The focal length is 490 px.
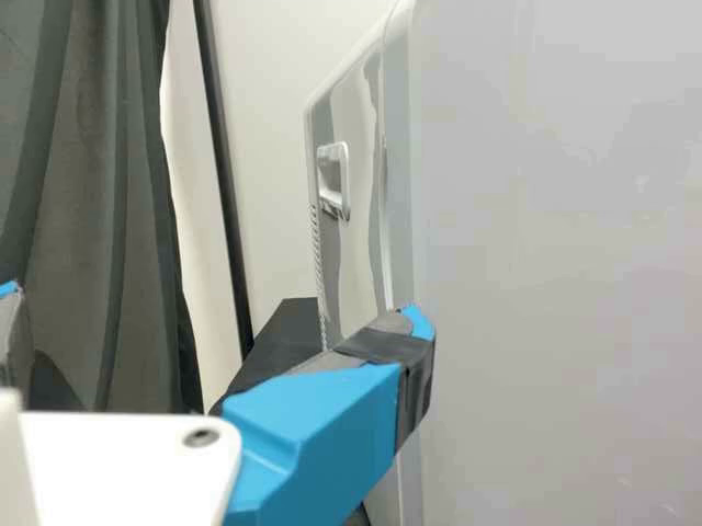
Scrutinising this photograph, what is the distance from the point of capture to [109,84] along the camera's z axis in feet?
2.357

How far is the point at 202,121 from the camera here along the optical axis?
0.959 metres

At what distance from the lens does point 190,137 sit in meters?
0.970
